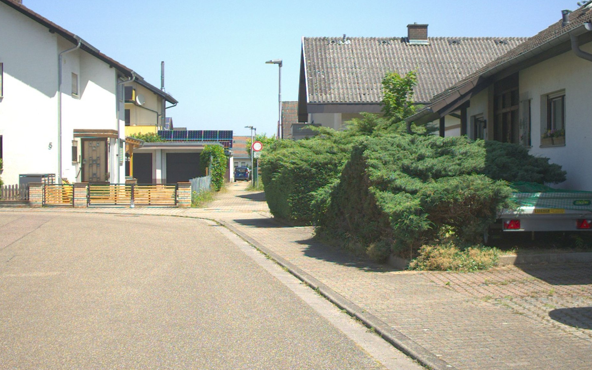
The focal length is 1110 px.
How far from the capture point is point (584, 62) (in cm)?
1902

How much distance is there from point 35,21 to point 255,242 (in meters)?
23.5

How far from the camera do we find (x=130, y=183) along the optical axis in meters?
48.1

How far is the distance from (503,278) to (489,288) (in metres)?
1.07

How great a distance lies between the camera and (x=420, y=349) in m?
9.31

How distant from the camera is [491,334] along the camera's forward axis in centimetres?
995

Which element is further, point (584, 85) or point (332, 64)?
point (332, 64)

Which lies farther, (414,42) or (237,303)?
(414,42)

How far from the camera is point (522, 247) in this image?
58.2ft

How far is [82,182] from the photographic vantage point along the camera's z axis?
4480cm

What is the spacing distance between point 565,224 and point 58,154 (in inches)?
1167

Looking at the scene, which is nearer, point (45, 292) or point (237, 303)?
point (237, 303)

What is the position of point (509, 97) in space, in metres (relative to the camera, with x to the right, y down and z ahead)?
(5.19, -2.12, 26.92)

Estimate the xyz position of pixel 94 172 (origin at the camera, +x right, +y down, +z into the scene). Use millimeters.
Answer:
(-8740, -524, 47945)

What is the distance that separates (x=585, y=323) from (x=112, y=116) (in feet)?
128

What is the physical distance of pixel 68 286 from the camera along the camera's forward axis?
1397 cm

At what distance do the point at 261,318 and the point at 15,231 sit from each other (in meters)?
15.9

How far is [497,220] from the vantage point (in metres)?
15.9

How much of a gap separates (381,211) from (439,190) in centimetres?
115

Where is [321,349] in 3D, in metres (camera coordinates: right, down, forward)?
(0.22, 1.40, 9.48)

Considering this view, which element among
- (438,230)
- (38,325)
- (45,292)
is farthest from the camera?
(438,230)

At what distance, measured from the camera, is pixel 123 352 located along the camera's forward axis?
9.13m

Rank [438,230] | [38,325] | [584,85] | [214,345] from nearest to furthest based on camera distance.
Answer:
1. [214,345]
2. [38,325]
3. [438,230]
4. [584,85]
